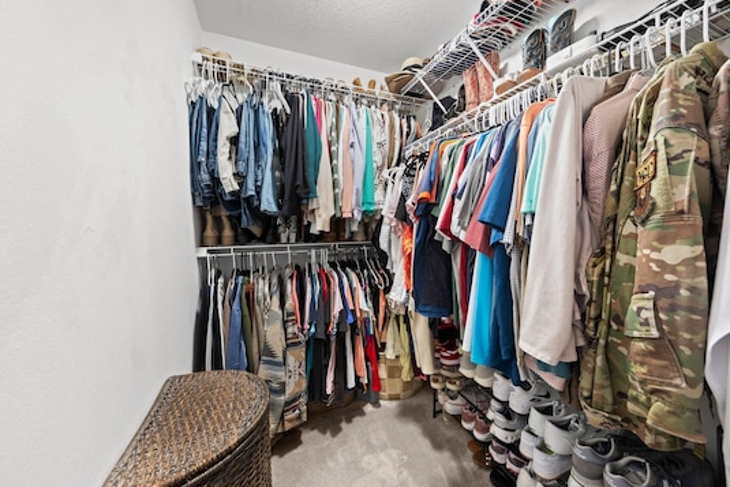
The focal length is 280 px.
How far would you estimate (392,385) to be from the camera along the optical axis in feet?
6.45

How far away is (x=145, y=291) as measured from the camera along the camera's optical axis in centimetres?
85

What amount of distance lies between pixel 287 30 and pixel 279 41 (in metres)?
0.14

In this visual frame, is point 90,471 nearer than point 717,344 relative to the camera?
No

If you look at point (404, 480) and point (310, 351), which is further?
point (310, 351)

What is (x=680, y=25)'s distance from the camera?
666 mm

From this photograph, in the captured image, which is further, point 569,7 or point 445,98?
point 445,98

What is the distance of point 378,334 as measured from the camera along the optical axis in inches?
75.1

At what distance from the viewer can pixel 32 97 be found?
1.51ft

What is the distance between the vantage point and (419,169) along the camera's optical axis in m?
1.40

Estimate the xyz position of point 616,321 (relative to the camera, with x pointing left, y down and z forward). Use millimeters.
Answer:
(-562, 170, 606)

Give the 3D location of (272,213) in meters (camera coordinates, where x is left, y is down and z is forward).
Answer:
(0.49, -0.17, 1.54)

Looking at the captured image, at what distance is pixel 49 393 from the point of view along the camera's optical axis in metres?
0.50

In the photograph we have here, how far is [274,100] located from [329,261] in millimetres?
1086

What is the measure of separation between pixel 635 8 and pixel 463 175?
3.06 ft

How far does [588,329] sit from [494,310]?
26 centimetres

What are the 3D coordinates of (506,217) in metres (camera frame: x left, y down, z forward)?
(-0.44, -0.08, 0.82)

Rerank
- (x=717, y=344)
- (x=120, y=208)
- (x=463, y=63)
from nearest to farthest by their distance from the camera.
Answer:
1. (x=717, y=344)
2. (x=120, y=208)
3. (x=463, y=63)

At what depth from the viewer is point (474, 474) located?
1.40 meters

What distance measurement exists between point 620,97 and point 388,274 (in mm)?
1564

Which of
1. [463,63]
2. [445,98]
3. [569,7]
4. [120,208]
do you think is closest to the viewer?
[120,208]

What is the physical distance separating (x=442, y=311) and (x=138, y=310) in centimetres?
102

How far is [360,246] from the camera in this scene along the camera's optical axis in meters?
2.12
